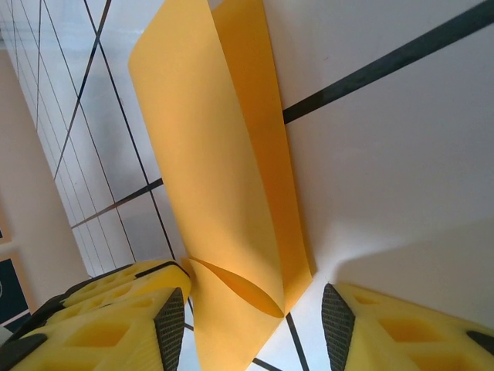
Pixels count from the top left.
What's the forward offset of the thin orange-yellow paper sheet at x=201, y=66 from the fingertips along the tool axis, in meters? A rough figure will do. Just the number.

0.04

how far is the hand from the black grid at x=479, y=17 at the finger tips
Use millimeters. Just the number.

84

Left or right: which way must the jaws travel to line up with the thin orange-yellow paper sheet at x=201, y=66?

left

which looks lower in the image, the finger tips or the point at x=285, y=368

the point at x=285, y=368

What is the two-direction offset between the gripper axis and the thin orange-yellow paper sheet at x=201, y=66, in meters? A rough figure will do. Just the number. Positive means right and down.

-0.02, -0.06

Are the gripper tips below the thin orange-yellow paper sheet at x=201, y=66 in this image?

yes

